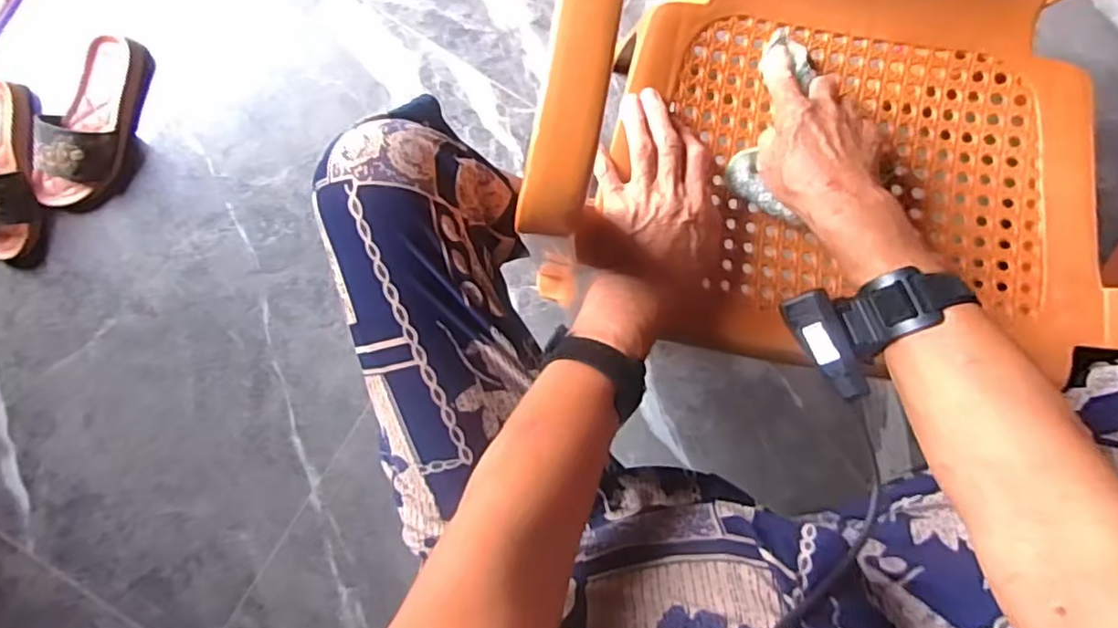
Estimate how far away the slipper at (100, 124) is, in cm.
77.3
